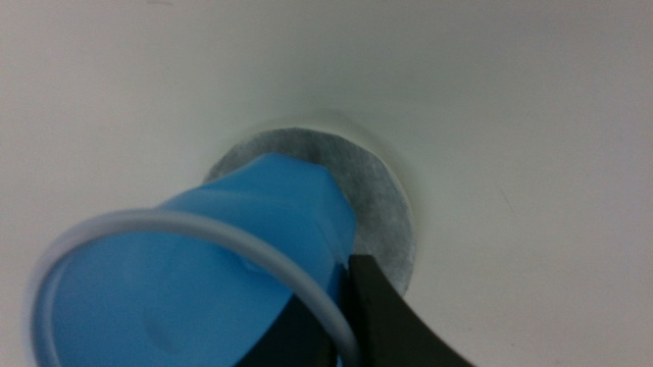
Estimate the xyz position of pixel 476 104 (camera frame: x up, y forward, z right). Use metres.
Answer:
(0.029, 0.167, 0.057)

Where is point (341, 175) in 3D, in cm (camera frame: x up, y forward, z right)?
(0.4, 17.0, 0.8)

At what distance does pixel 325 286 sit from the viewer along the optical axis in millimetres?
99

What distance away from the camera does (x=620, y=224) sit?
169mm

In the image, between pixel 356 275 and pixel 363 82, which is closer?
pixel 356 275

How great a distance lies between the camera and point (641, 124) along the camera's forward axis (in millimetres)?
163

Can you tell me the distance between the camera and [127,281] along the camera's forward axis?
162 mm

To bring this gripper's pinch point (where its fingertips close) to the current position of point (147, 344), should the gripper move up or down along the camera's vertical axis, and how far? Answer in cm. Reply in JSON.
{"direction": "down", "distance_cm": 2.1}

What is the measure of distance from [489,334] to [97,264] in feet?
0.497

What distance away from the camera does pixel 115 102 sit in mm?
176

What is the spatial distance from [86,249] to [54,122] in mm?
50

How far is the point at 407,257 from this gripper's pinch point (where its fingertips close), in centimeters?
6.1

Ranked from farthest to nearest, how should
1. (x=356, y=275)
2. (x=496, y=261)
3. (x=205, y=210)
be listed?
1. (x=496, y=261)
2. (x=205, y=210)
3. (x=356, y=275)

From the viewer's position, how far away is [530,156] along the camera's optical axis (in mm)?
168

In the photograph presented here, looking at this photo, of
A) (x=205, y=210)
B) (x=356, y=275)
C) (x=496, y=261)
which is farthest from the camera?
(x=496, y=261)

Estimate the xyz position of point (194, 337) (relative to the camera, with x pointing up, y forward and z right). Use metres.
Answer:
(-0.050, 0.153, -0.041)

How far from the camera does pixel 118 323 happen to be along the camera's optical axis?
160mm

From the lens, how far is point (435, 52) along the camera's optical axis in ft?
0.544

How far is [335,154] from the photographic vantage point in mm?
169

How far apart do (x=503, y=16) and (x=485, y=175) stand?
0.185 feet

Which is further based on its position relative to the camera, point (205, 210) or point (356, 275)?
point (205, 210)

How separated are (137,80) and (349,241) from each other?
0.100 metres

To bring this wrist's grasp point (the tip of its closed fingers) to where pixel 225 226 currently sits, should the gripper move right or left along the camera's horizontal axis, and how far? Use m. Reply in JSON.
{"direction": "left", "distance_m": 0.037}

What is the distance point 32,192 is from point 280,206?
10.6 cm

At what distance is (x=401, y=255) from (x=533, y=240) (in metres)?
0.049

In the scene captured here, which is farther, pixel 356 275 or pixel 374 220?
pixel 374 220

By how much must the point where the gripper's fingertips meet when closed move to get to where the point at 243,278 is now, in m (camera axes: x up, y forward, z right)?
(0.001, 0.036, -0.033)
